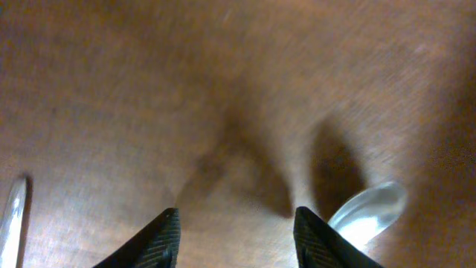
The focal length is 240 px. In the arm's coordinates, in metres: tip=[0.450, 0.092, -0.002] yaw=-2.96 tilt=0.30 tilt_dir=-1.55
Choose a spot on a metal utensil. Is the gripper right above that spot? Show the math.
Metal utensil: pixel (372, 209)
Going straight down, the gripper lands at: (236, 213)
Error right in the image ≈ 0.057 m
Error up in the image ≈ 0.002 m
Image right, in the arm's axes = (cos(yaw), sin(yaw)) = (cos(-2.96), sin(-2.96)) = (-0.984, -0.181)
Image up, in the arm's axes = (-sin(yaw), cos(yaw)) = (0.181, -0.984)
Move = error right × image right + error up × image up = 0.057 × (-0.984, -0.181) + 0.002 × (0.181, -0.984) = (-0.056, -0.012) m
New position = tip + move = (0.450, 0.092) + (-0.056, -0.012) = (0.394, 0.080) m
Length of the move = √((-0.056)² + (-0.012)²) = 0.057 m
Lined up (within 0.02 m)? 0.057 ≥ 0.02, so no
